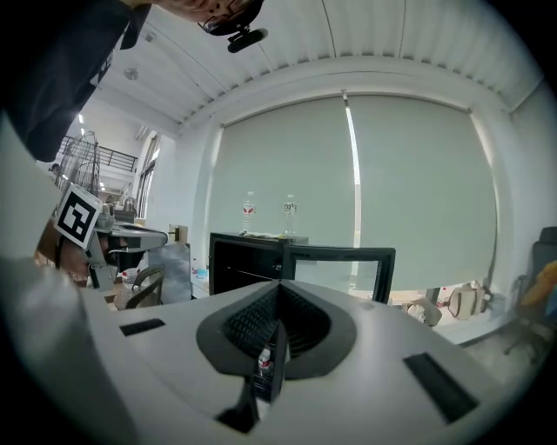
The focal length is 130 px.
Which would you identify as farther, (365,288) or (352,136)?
(352,136)

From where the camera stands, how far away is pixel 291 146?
131.2cm

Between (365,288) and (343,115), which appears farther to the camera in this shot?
(343,115)

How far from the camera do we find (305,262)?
1.286 ft

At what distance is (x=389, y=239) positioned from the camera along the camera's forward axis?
2.959 feet

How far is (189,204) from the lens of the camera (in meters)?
1.595

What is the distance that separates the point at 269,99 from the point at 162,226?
2.753 m

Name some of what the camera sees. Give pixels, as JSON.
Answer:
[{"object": "floor bottle", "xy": [264, 360]}]

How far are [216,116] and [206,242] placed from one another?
198.7cm

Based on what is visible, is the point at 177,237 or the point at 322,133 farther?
the point at 177,237

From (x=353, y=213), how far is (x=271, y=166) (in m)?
0.963

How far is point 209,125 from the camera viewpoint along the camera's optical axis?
65.38 inches

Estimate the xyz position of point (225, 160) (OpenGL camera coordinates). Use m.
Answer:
(-0.792, 0.825, -1.697)

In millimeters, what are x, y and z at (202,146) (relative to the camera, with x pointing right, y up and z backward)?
(-1182, 1073, -1640)

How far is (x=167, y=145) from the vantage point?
2.305 m

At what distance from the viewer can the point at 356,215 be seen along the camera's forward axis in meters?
1.025

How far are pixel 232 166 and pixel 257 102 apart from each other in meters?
0.963

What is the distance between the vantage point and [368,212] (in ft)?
3.233
